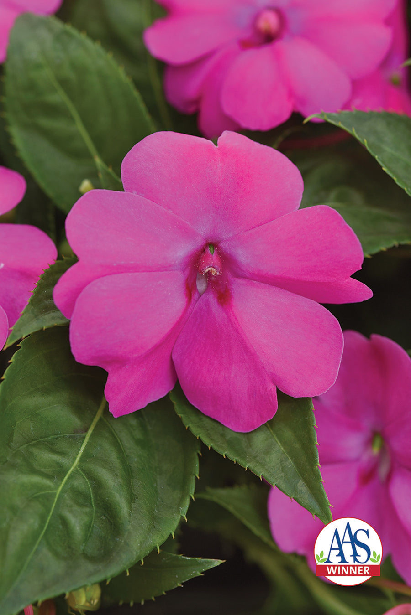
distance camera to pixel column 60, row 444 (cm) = 19.0
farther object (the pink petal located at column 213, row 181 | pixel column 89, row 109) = pixel column 89, row 109
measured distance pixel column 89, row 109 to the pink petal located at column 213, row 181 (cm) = 7.7
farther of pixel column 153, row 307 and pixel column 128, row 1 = pixel column 128, row 1
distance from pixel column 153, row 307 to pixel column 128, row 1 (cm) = 12.7
